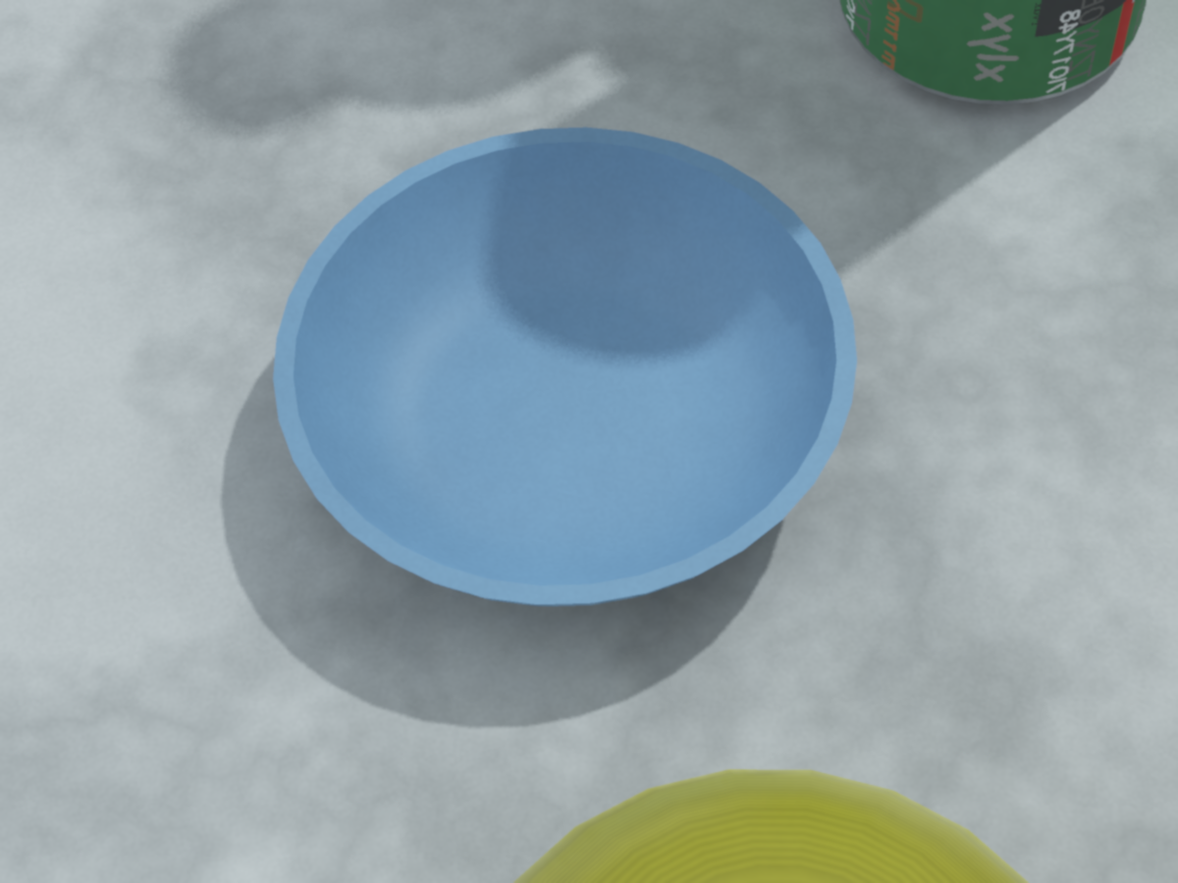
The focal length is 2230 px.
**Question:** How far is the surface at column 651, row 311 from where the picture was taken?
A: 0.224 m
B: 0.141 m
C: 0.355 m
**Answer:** C

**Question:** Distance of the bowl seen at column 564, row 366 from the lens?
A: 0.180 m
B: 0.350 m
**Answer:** B

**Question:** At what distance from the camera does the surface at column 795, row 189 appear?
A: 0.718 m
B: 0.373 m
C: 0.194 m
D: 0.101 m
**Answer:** B

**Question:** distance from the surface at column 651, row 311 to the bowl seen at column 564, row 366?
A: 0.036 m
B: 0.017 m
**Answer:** B

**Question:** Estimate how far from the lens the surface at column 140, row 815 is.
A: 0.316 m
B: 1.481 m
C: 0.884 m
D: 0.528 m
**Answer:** A

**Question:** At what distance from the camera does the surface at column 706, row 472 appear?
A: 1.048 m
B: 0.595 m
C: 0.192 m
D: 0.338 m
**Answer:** D

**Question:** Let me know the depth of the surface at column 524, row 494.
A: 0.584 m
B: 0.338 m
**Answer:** B

